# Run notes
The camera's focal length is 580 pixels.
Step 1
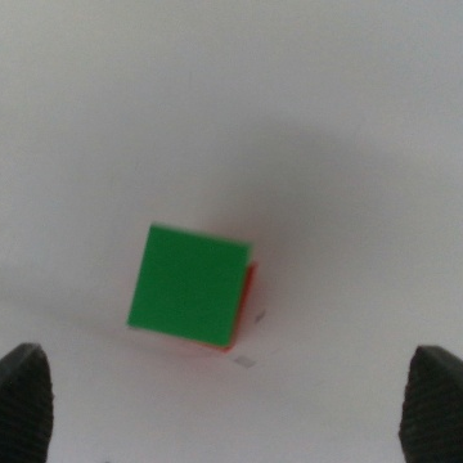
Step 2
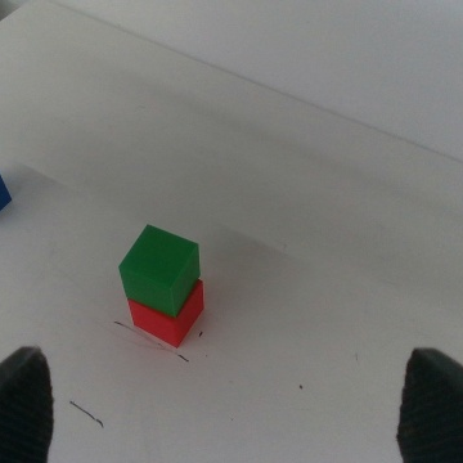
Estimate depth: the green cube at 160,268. 18.5 in
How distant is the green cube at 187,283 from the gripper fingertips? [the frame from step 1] 5.5 in
